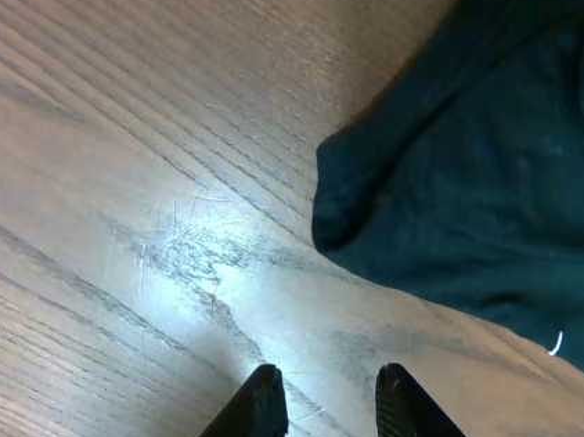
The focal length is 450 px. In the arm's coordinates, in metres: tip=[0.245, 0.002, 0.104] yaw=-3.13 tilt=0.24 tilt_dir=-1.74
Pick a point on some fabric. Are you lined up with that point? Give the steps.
Fabric: pixel (544, 188)
Where the gripper would land: (318, 247)
Gap right in the image ≈ 0.102 m
Gap up in the image ≈ 0.028 m
Image right, in the arm's axes = (cos(yaw), sin(yaw)) = (cos(-3.13), sin(-3.13)) = (-1.000, -0.012)
Image up, in the arm's axes = (-sin(yaw), cos(yaw)) = (0.012, -1.000)
Move = gap right × image right + gap up × image up = 0.102 × (-1.000, -0.012) + 0.028 × (0.012, -1.000) = (-0.102, -0.029) m
Goal = tip + move = (0.245, 0.002) + (-0.102, -0.029) = (0.143, -0.027) m
Length of the move = √((-0.102)² + (-0.029)²) = 0.106 m
Lined up (within 0.02 m)? 0.106 ≥ 0.02, so no
